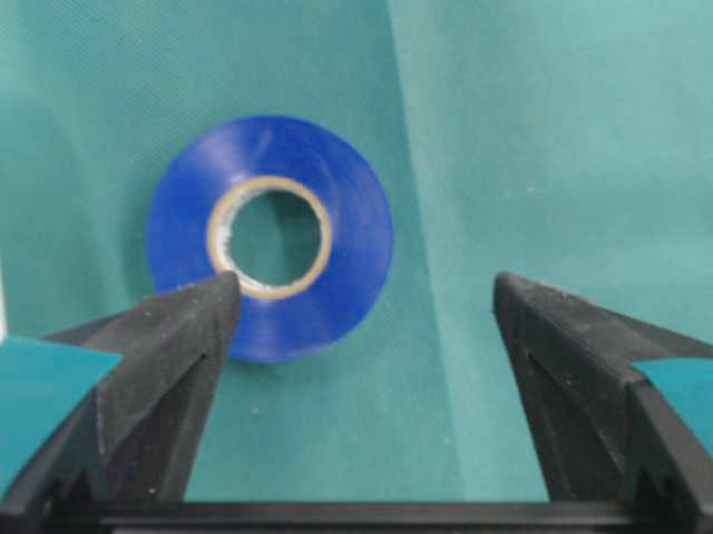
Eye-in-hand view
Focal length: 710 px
Q1. In terms of distance from the camera, does the spot at pixel (252,200) exceed the spot at pixel (624,438)? Reply YES or NO.
A1. YES

Q2. What's the z-distance of the spot at pixel (42,481) from the camera?
A2. about 8.9 cm

Q3. How far is the spot at pixel (71,83) from me, looking through this camera?
A3. about 22.6 cm

Q4. between the spot at pixel (214,344) and the spot at pixel (241,115) which is further from camera
A4. the spot at pixel (241,115)

Q5. The spot at pixel (194,355) — depth?
A5. about 13.5 cm

